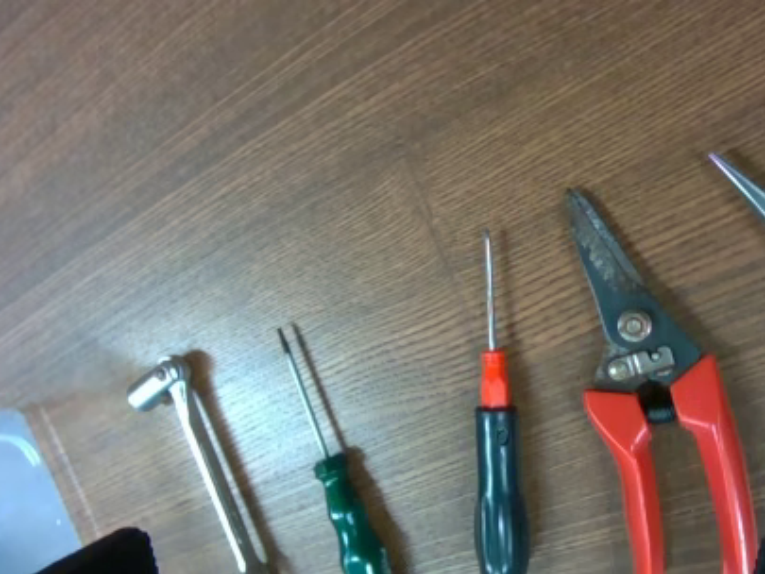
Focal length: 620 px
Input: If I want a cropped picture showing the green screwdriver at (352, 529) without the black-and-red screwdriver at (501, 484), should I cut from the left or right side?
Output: right
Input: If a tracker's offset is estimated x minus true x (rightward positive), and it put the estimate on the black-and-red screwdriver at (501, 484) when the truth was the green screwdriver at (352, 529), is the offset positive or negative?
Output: positive
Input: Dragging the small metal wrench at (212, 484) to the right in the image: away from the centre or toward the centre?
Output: toward the centre
